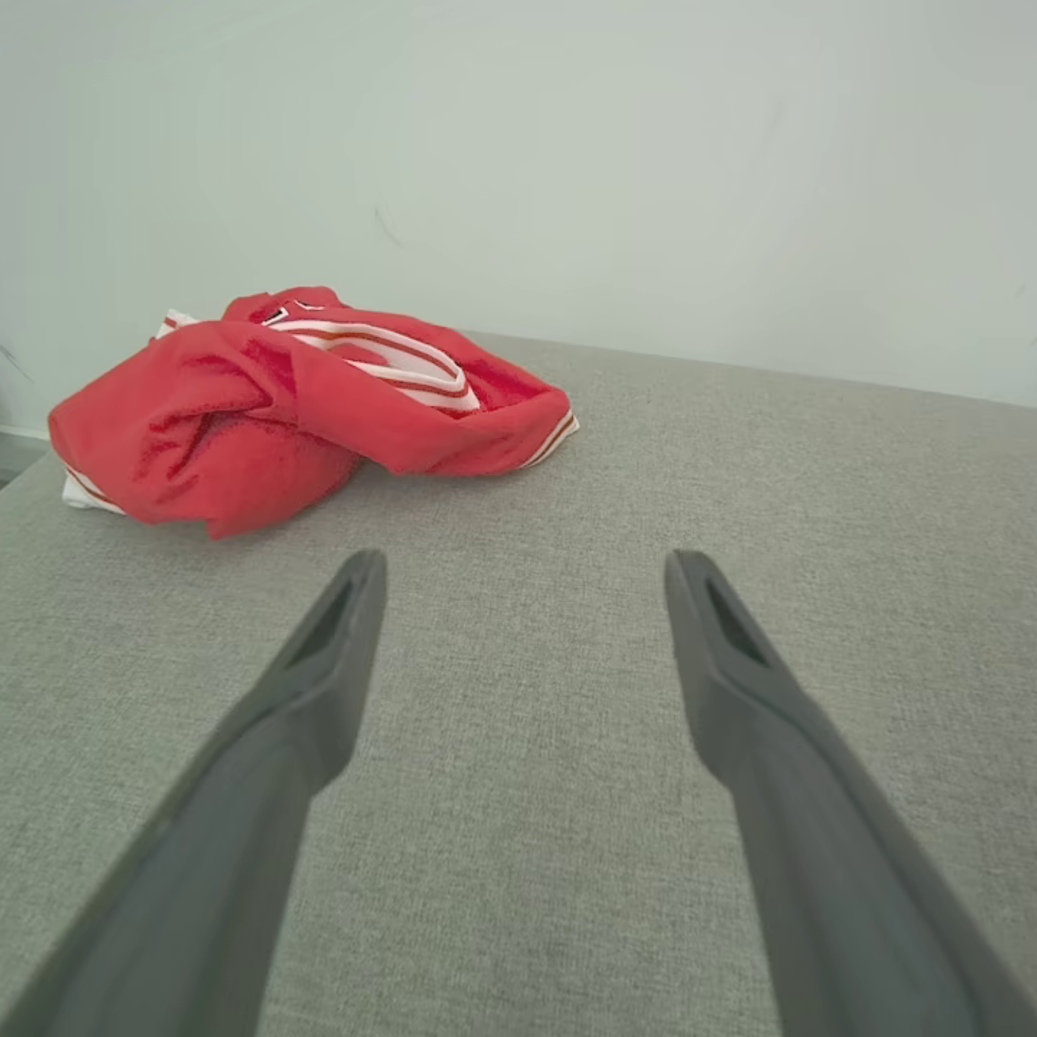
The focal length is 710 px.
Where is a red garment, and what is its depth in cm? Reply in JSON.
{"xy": [221, 429], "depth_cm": 25.4}
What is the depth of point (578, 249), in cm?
57.6
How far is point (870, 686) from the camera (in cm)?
23.0
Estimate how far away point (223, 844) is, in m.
0.06
